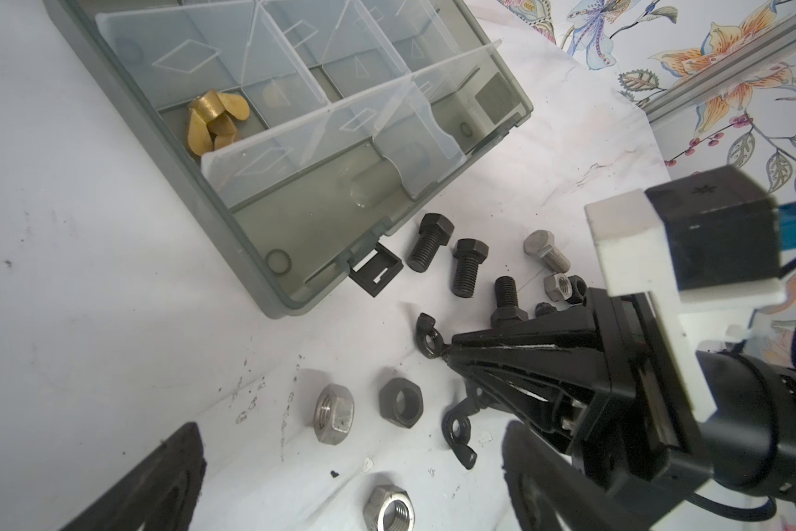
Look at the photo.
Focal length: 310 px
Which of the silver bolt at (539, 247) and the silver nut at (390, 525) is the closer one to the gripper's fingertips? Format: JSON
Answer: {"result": "silver nut"}
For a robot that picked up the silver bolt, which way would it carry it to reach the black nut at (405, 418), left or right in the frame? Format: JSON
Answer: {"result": "left"}
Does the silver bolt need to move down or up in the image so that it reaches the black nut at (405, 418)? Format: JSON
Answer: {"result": "down"}
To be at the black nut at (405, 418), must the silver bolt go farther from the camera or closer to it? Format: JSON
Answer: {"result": "closer"}
